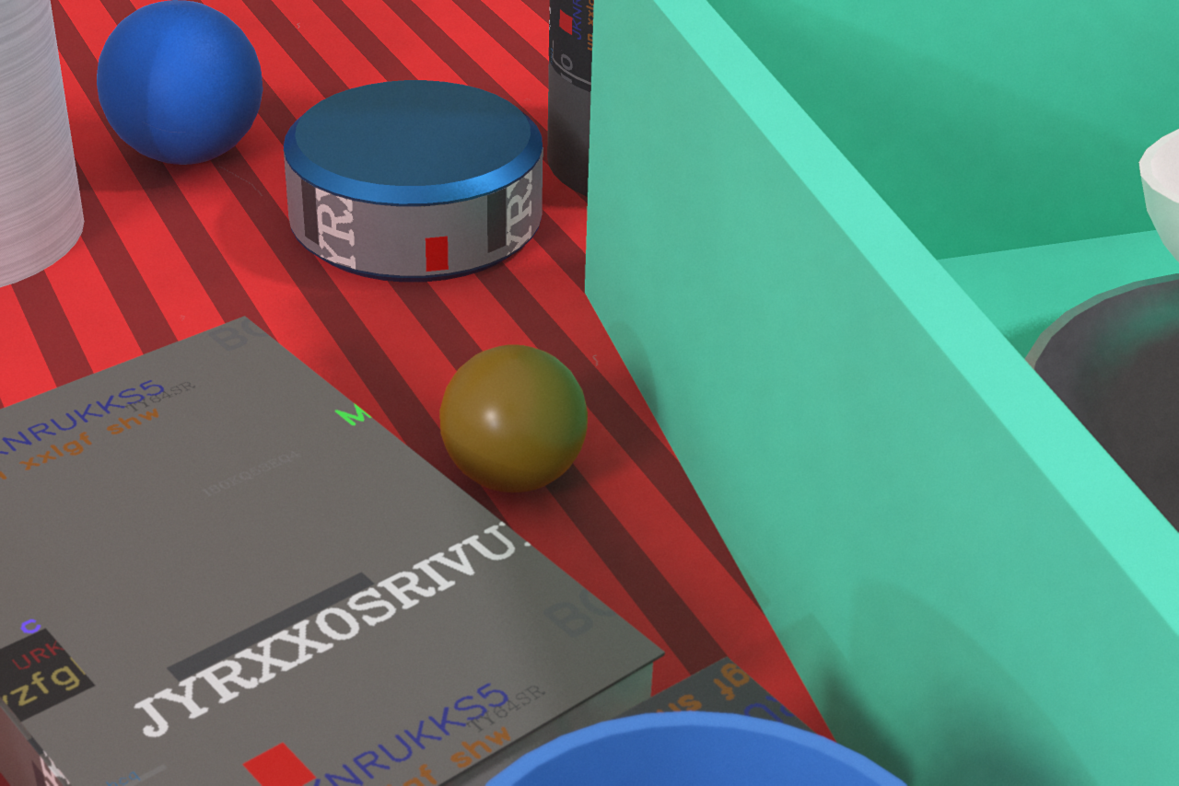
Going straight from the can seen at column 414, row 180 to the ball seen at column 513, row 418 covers 12.6 cm.
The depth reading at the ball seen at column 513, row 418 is 46.0 cm.
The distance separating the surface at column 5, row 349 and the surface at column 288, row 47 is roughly 23.0 cm.
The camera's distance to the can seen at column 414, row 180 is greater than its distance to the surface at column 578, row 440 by 8.4 cm.
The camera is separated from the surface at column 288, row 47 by 71.9 cm.
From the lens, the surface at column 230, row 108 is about 60.9 cm away.
